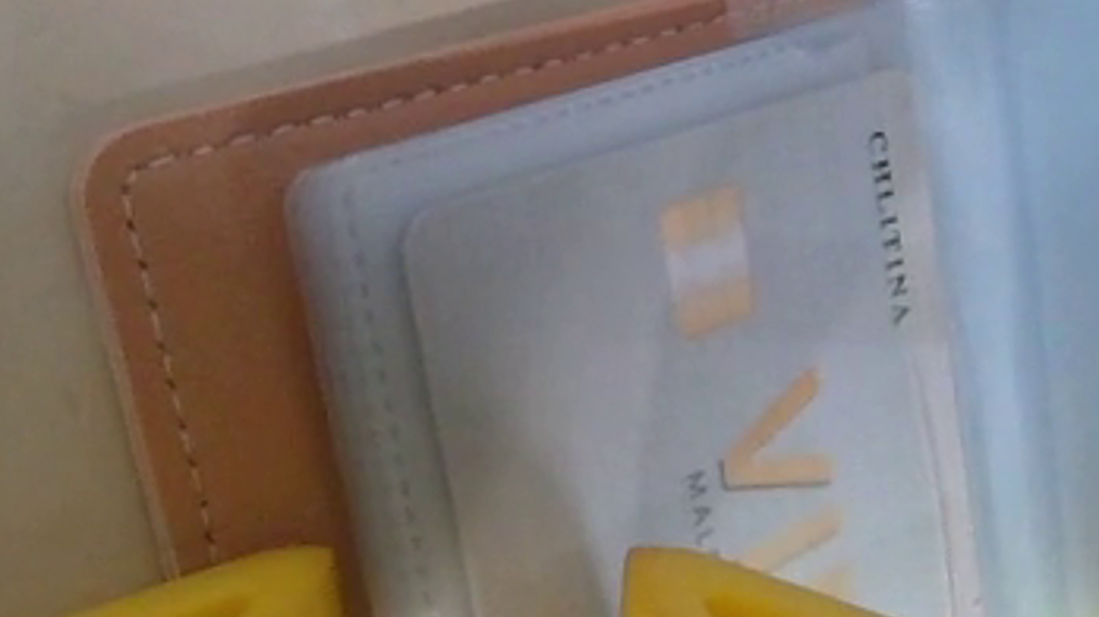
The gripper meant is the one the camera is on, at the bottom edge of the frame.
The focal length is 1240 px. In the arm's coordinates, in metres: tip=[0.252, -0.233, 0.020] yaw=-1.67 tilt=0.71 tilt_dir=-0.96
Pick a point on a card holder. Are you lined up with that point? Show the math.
Card holder: pixel (212, 310)
Where the gripper would land if lowered vertically: (445, 590)
Offset right in the picture ≈ -0.017 m
Offset up in the picture ≈ 0.023 m
Picture right, in the arm's axes = (cos(yaw), sin(yaw)) = (cos(-1.67), sin(-1.67)) = (-0.099, -0.995)
Picture up, in the arm's axes = (-sin(yaw), cos(yaw)) = (0.995, -0.099)
Move = offset right × picture right + offset up × picture up = -0.017 × (-0.099, -0.995) + 0.023 × (0.995, -0.099) = (0.025, 0.015) m
Goal = tip + move = (0.252, -0.233) + (0.025, 0.015) = (0.277, -0.218) m
Length of the move = √(0.025² + 0.015²) = 0.029 m
Lined up (within 0.02 m)? 0.029 ≥ 0.02, so no
